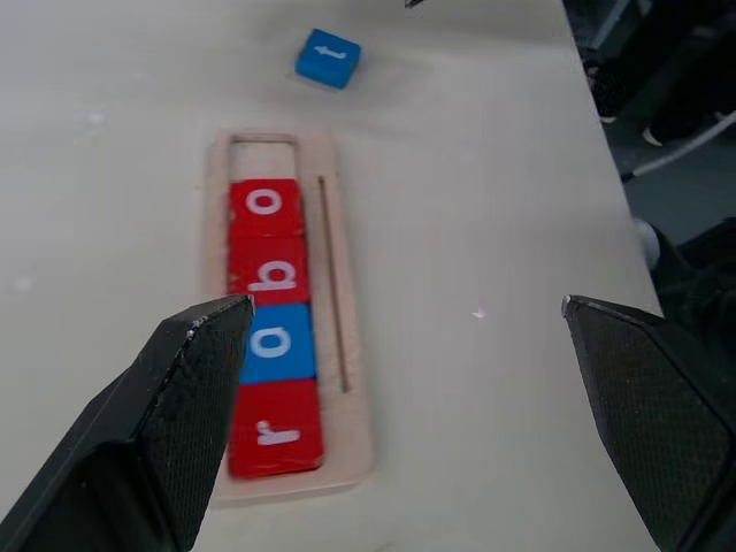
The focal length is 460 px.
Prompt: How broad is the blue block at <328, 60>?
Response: 2.9 cm

